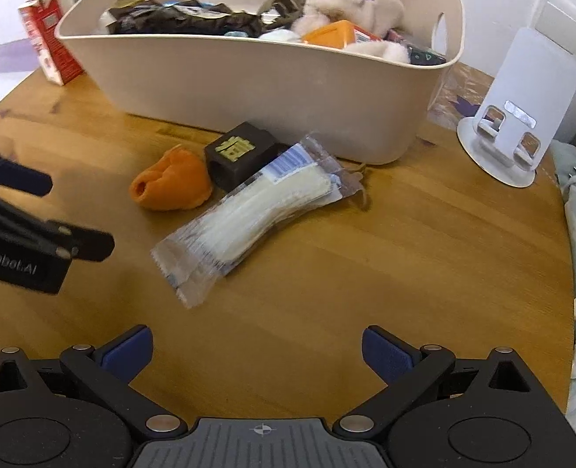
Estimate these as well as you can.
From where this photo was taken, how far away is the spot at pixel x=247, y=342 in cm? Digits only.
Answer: 16.7
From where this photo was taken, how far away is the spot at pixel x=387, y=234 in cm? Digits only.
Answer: 20.7
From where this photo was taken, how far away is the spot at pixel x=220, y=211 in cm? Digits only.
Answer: 19.7
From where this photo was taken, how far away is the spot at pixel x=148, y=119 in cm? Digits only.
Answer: 26.8
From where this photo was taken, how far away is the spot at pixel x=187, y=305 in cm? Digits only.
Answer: 17.6
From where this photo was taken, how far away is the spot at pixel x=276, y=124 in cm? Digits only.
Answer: 22.7
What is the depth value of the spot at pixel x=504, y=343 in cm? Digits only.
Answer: 16.8
